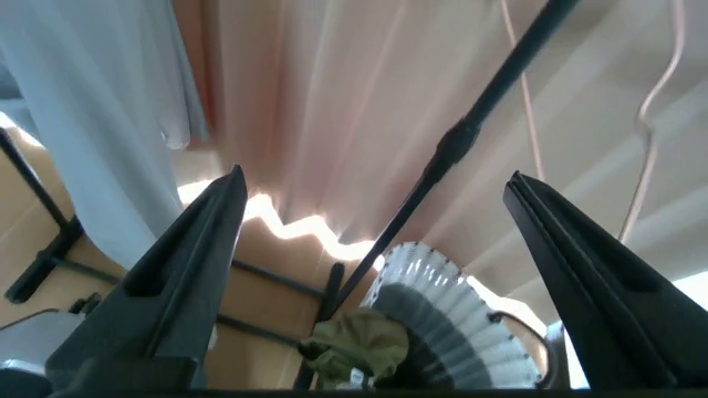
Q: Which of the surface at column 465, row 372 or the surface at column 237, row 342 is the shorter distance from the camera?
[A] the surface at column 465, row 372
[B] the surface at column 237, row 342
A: [A] the surface at column 465, row 372
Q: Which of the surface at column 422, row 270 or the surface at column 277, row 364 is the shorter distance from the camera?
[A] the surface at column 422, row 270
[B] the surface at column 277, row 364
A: [A] the surface at column 422, row 270
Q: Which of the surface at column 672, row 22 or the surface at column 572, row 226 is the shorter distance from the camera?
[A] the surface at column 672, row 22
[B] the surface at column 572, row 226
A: [B] the surface at column 572, row 226
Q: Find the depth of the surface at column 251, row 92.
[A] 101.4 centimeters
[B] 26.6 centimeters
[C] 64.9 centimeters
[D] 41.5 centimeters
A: [C] 64.9 centimeters
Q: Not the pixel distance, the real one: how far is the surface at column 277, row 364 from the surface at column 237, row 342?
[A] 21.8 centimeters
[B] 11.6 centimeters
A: [B] 11.6 centimeters
